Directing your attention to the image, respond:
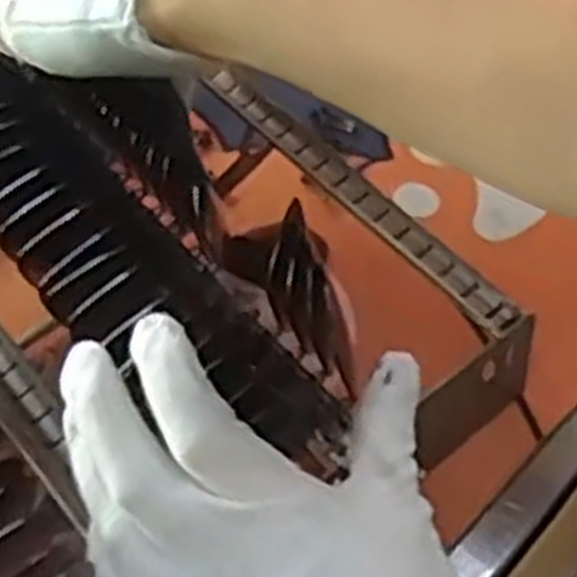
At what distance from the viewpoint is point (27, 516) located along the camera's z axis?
35.7 cm

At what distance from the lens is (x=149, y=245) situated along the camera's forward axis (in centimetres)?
40.8

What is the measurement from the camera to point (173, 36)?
40.0 cm

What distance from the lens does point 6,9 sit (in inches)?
17.08

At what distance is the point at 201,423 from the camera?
1.070 feet

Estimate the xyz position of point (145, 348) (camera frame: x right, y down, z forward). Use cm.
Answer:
(-4.4, 1.8, 34.1)

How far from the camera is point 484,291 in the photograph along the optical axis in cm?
41.4

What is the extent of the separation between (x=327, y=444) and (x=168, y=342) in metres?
0.076

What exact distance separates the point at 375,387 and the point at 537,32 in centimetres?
12.5

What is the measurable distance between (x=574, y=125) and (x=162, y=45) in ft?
0.529

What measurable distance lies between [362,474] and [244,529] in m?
0.046

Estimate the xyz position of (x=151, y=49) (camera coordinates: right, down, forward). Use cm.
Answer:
(-5.1, -8.9, 40.6)

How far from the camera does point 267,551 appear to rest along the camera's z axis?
0.325 metres

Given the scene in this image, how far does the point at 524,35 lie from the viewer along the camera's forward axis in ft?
1.062

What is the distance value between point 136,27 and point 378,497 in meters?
0.186

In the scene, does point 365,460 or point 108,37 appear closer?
point 365,460

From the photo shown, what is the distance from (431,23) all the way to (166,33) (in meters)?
0.110

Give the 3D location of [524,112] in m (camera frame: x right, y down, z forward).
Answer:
(0.071, -0.053, 0.329)

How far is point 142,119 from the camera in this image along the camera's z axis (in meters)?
0.440
